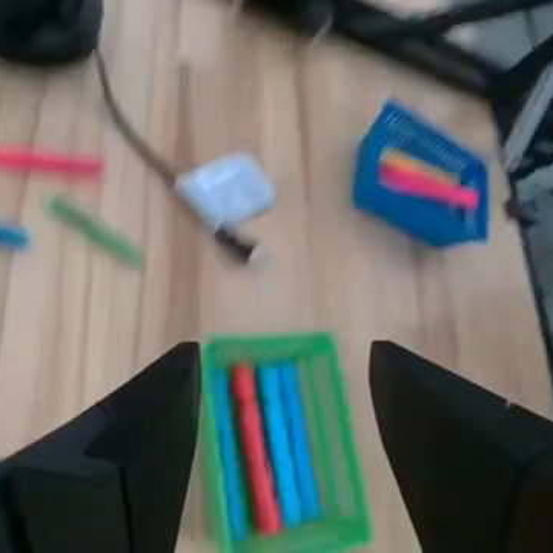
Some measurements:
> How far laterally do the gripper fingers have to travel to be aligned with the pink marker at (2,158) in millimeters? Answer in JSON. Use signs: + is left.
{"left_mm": 192}
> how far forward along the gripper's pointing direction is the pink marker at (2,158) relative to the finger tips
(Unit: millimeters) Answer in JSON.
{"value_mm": 283}
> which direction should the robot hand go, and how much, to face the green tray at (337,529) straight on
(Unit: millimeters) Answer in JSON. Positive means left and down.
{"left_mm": -57, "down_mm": 238}
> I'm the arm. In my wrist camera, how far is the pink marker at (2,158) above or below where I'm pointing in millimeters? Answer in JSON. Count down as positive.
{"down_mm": -15}
